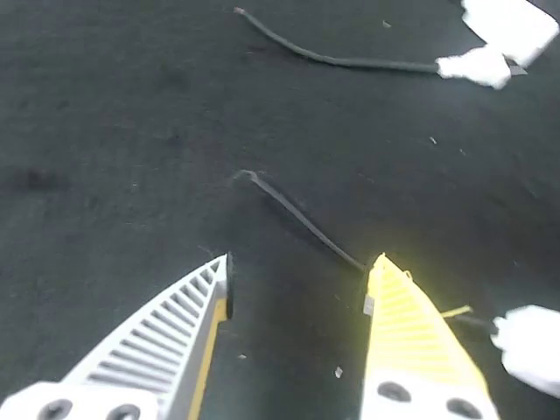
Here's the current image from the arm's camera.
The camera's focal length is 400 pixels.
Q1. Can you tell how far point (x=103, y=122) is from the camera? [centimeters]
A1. Around 20.5 cm.

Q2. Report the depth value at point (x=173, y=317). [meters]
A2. Maybe 0.096 m.

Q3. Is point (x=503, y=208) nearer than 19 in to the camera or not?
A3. Yes.

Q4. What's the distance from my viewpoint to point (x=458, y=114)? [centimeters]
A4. I'd estimate 23.7 cm.

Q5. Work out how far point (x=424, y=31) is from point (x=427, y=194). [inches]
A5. It comes to 4.8 in.

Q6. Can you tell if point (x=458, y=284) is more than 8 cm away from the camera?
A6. Yes.

